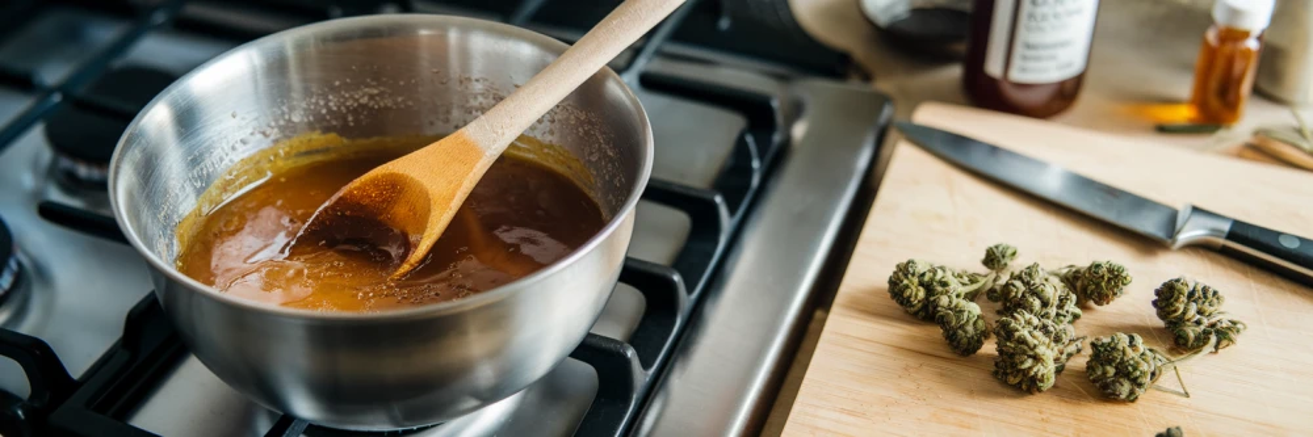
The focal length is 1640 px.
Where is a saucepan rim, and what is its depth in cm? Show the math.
Pixel: (416, 309)
Endpoints: (109, 190), (653, 159)
Size in the image = sqrt((653 - 109)^2 + (190 - 159)^2) = 545 px
True size ≈ 18.8 cm
Distance = focal length * true size / size in the image = 1640 * 18.8 / 545 = 56.6 cm
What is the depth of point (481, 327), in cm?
55.9
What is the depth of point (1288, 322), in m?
0.677
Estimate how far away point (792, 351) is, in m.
0.700
